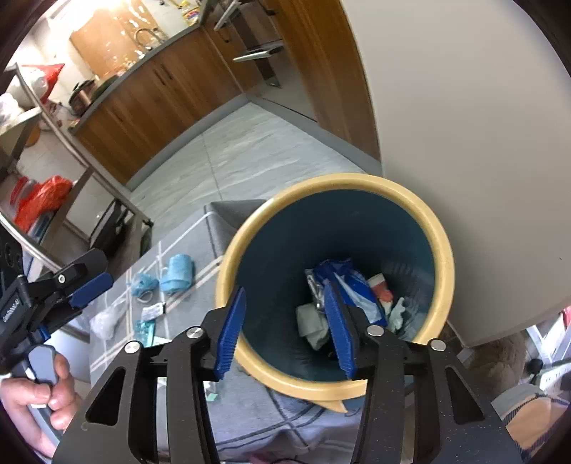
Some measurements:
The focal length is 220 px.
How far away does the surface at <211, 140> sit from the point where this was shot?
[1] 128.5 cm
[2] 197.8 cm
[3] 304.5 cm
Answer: [1] 128.5 cm
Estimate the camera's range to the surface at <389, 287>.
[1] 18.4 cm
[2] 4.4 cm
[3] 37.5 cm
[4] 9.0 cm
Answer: [3] 37.5 cm
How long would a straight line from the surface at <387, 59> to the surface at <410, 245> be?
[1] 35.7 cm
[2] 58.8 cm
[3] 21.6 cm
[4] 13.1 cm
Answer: [3] 21.6 cm
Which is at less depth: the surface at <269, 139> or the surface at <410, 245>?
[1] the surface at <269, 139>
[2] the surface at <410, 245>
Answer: [2] the surface at <410, 245>
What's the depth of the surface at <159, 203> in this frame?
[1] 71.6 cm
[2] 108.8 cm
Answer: [2] 108.8 cm
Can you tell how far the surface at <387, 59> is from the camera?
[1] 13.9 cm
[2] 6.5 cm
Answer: [1] 13.9 cm
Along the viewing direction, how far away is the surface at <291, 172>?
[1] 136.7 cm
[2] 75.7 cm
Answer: [2] 75.7 cm
